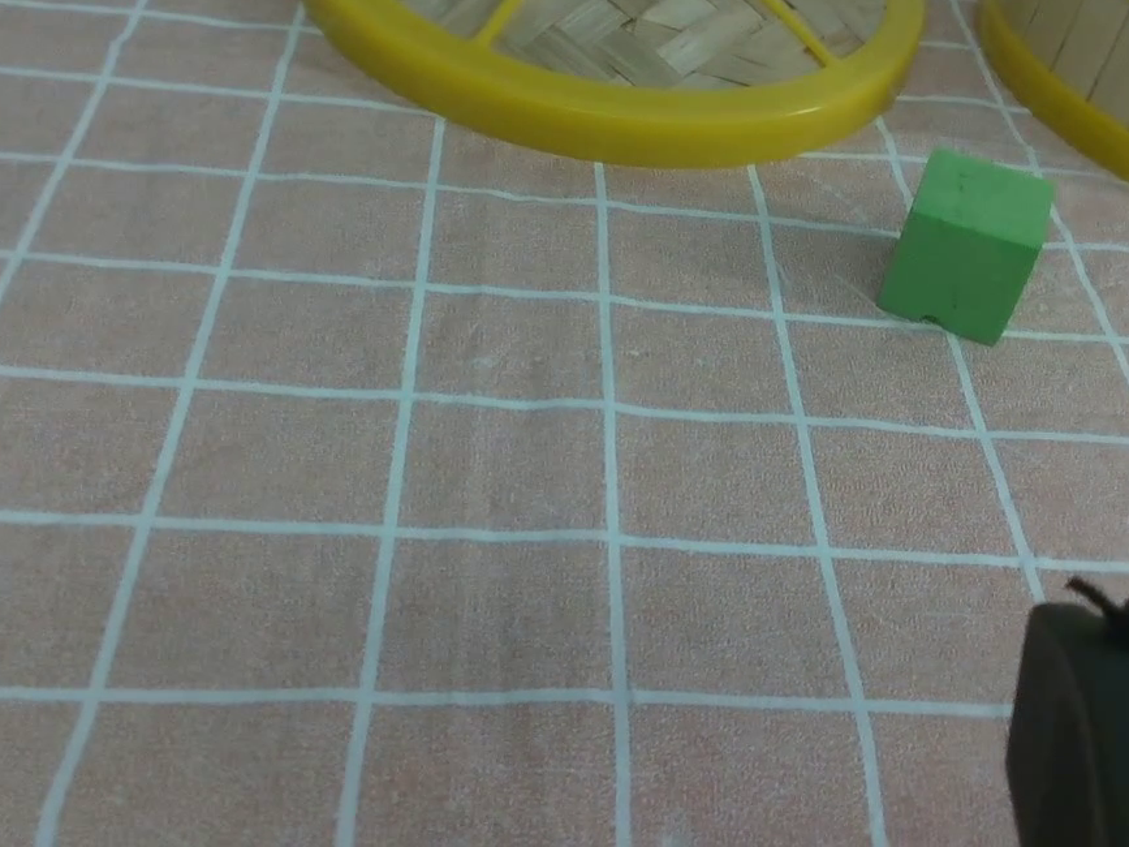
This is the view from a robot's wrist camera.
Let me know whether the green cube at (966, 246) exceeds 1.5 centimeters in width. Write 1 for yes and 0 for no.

1

